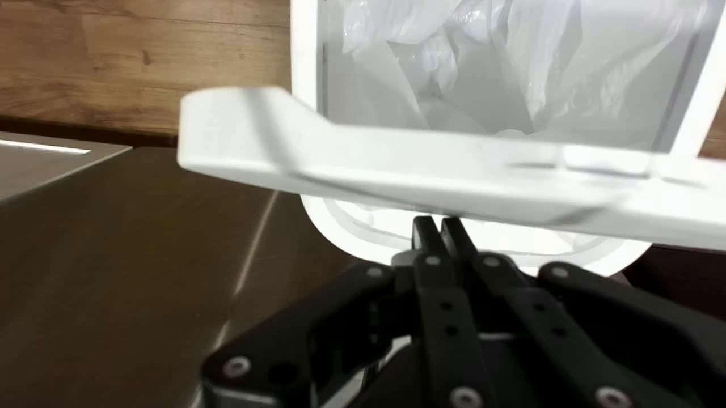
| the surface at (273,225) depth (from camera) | 62.5 cm |
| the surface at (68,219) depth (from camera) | 62.2 cm |
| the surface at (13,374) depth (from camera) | 36.6 cm |
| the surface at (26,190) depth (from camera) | 70.9 cm |
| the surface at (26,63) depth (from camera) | 104.2 cm |
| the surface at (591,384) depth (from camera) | 7.2 cm |
